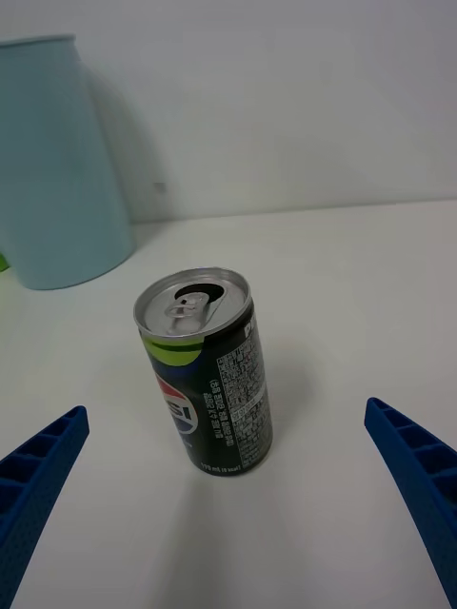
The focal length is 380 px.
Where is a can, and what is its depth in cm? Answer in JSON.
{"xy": [208, 371], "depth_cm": 15.7}
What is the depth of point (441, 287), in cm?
30.6
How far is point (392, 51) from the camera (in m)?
0.373
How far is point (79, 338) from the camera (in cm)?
33.4
